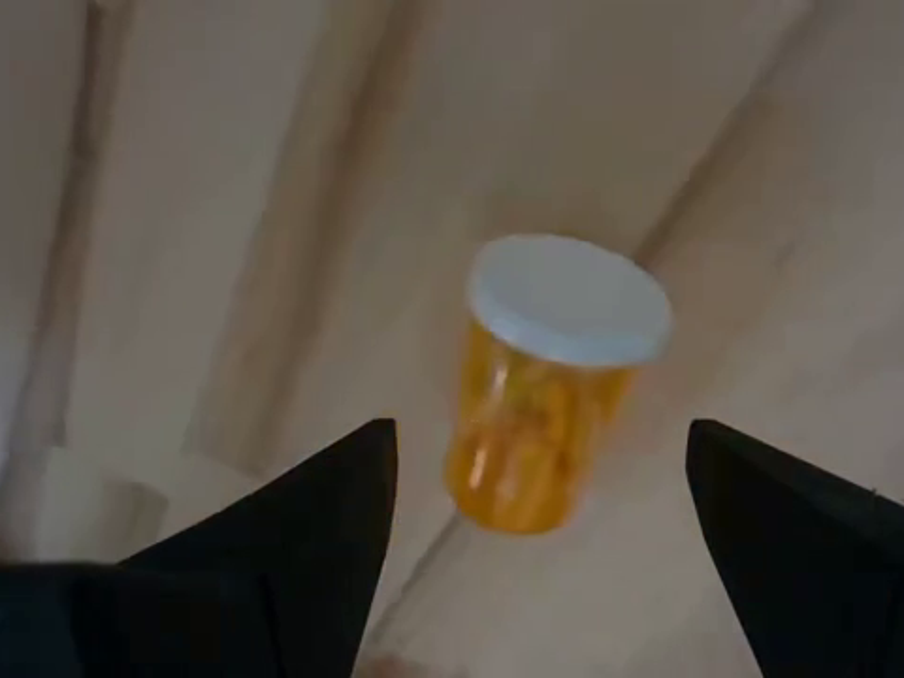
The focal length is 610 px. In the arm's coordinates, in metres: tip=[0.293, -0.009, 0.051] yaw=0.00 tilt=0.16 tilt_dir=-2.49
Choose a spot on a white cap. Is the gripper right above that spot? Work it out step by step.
White cap: at (564, 300)
Where the gripper would land: (557, 381)
Error right in the image ~ 0.001 m
Error up in the image ~ 0.015 m
Image right, in the arm's axes = (cos(yaw), sin(yaw)) = (cos(0.00), sin(0.00)) = (1.000, 0.000)
Image up, in the arm's axes = (-sin(yaw), cos(yaw)) = (0.000, 1.000)
Move = error right * image right + error up * image up = 0.001 * (1.000, 0.000) + 0.015 * (0.000, 1.000) = (0.001, 0.015) m
Goal = tip + move = (0.293, -0.009) + (0.001, 0.015) = (0.294, 0.006) m
Distance to move = sqrt(0.001**2 + 0.015**2) = 0.015 m
Lined up (within 0.02 m)? 0.015 < 0.02, so yes
